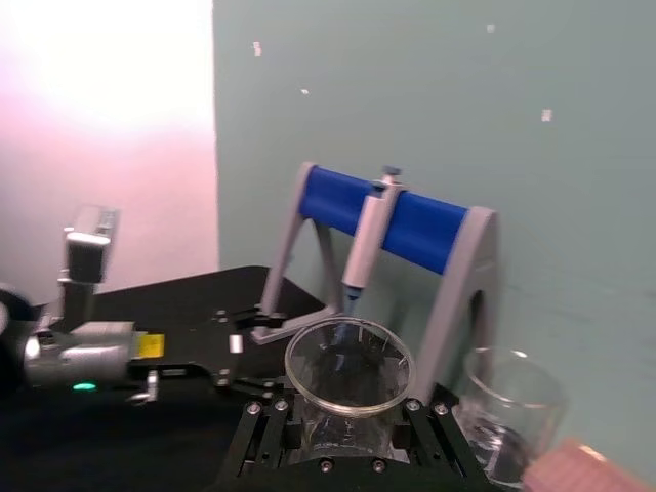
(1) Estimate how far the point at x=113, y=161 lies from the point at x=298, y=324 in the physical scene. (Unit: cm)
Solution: 62.3cm
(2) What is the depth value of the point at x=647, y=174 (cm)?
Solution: 33.9cm
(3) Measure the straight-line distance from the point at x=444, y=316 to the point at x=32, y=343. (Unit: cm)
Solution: 35.4cm
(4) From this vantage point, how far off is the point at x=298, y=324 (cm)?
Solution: 65.9cm
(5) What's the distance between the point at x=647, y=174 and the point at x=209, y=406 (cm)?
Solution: 50.5cm
